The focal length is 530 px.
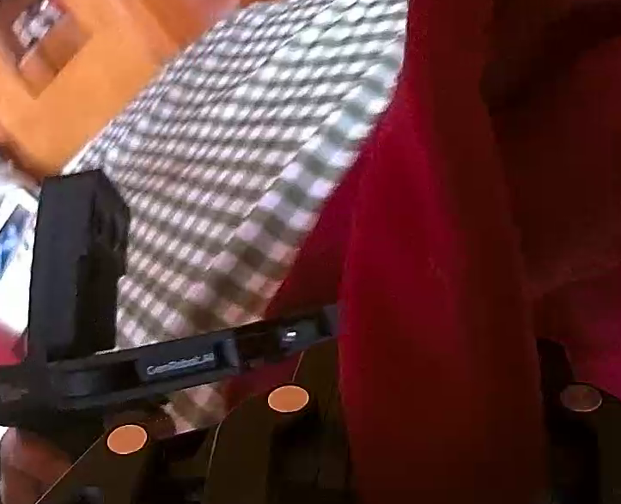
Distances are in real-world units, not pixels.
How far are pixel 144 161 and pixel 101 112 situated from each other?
6.175ft

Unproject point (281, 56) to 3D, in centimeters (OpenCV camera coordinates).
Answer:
(-4.0, -22.6, 59.4)

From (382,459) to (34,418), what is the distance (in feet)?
0.58

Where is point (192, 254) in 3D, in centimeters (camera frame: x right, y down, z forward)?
(-10.6, 0.4, 46.8)

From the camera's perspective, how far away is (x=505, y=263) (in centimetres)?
7.3

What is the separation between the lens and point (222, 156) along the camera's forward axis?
0.55 meters

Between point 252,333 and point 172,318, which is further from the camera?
point 172,318

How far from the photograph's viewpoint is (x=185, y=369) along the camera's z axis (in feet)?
0.64

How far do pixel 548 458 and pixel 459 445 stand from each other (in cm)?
1.3

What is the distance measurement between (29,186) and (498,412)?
2.47m

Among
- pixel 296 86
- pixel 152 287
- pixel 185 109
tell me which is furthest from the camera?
pixel 185 109

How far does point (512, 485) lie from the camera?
66 millimetres

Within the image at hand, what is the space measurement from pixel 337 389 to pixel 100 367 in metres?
0.14

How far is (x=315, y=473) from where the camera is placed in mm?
75

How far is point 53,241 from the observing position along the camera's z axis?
211 millimetres

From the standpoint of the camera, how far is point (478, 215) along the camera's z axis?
7.5cm

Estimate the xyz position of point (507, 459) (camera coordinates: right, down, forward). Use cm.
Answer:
(2.6, 3.0, 6.8)

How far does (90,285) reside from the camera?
215 mm

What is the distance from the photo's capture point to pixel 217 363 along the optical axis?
0.646 feet

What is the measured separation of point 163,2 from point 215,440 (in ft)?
3.95

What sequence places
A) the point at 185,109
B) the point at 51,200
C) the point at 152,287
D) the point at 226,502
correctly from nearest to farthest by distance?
the point at 226,502 < the point at 51,200 < the point at 152,287 < the point at 185,109

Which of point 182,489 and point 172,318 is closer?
point 182,489

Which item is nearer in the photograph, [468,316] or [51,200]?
[468,316]
